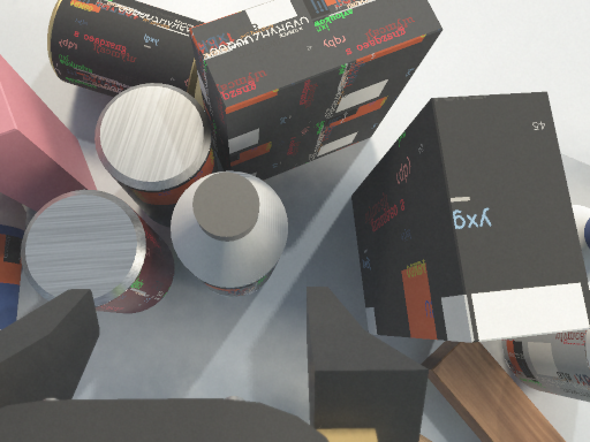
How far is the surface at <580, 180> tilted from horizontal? 0 deg
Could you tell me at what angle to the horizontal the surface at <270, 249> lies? 61 deg
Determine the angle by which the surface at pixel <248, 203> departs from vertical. 90 deg
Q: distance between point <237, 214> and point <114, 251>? 3.4 inches
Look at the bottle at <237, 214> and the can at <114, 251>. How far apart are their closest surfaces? 0.6 inches
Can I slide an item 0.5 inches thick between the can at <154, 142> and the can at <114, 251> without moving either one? no
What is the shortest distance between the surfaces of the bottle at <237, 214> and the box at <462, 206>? 2.7 inches
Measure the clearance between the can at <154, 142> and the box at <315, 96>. 0.2 inches
